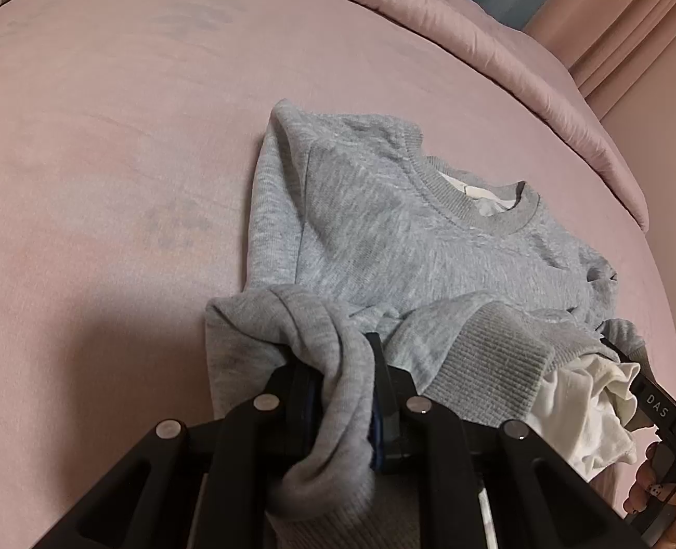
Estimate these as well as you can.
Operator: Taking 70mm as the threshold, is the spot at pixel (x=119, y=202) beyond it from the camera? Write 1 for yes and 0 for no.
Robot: 1
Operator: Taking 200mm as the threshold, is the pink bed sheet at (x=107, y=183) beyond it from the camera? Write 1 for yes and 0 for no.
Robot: 0
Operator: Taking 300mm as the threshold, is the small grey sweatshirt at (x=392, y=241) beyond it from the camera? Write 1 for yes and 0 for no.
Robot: 0
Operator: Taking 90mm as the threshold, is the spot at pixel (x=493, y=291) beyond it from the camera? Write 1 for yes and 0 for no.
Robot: 1
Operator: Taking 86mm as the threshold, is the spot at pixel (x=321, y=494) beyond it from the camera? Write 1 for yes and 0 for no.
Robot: 0
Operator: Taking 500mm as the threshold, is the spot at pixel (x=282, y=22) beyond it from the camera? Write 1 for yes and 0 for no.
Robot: 0
